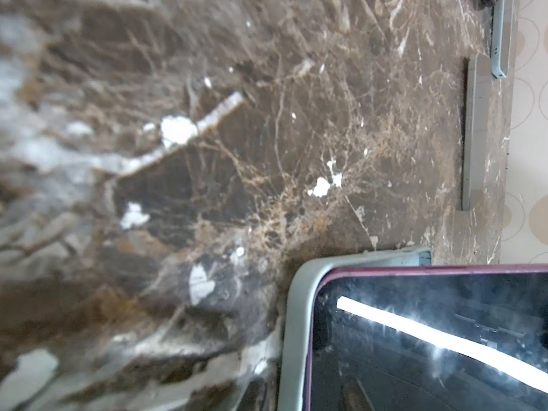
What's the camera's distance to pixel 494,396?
The camera is 11 cm from pixel 494,396.
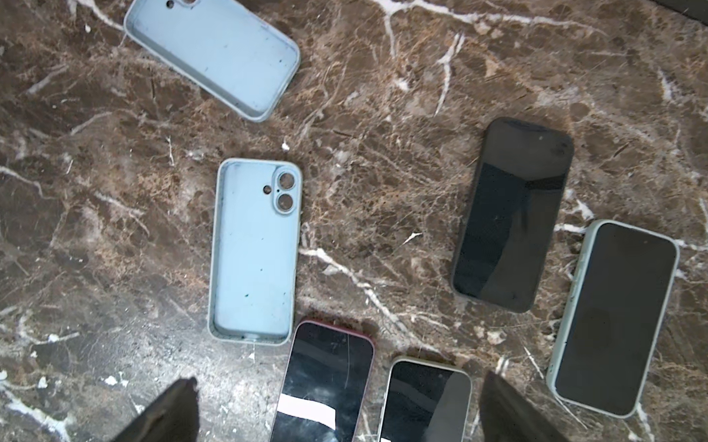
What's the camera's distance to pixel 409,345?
The camera is 30 cm from pixel 409,345.
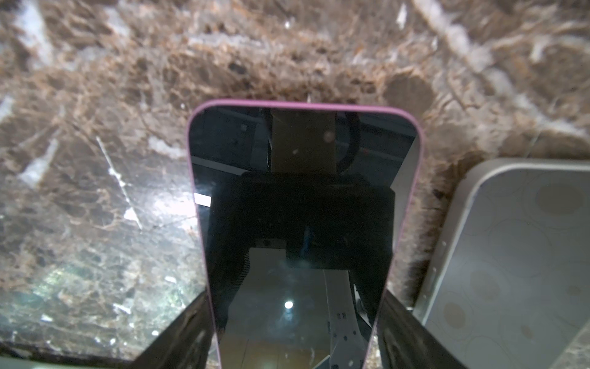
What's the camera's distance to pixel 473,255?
The camera is 8 cm from pixel 473,255.
